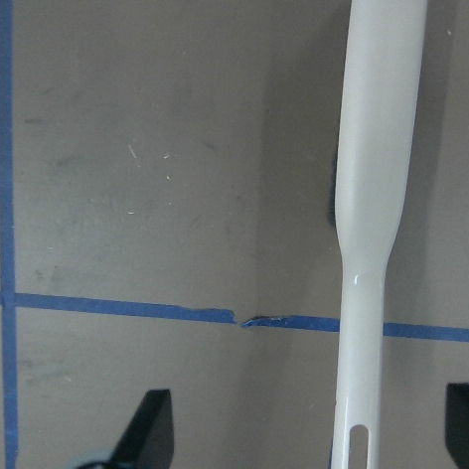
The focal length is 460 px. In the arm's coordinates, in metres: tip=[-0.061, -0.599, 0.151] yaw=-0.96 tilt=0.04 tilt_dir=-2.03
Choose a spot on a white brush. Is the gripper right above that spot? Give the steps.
White brush: pixel (387, 21)
Going straight down, the gripper lands at: (285, 285)
Error right in the image ≈ 0.051 m
Error up in the image ≈ 0.150 m
Image right, in the arm's axes = (cos(yaw), sin(yaw)) = (cos(-0.96), sin(-0.96)) = (0.574, -0.819)
Image up, in the arm's axes = (-sin(yaw), cos(yaw)) = (0.819, 0.574)
Move = error right × image right + error up × image up = 0.051 × (0.574, -0.819) + 0.150 × (0.819, 0.574) = (0.152, 0.044) m
Target = tip + move = (-0.061, -0.599) + (0.152, 0.044) = (0.091, -0.555) m
Distance to move = √(0.152² + 0.044²) = 0.158 m
Lined up (within 0.02 m)? 0.158 ≥ 0.02, so no
